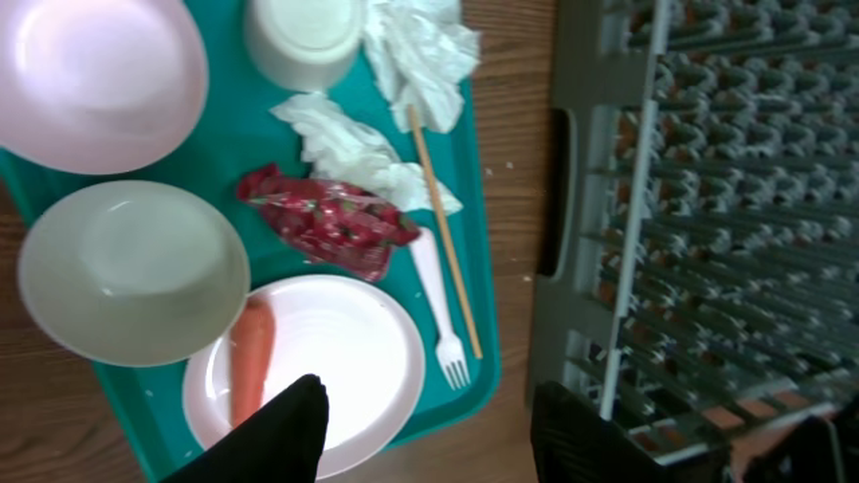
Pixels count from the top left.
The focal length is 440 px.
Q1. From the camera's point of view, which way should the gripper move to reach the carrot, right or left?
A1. Left.

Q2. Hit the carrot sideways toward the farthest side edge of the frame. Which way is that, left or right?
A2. Right.

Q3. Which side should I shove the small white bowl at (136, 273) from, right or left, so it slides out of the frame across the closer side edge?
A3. Right.

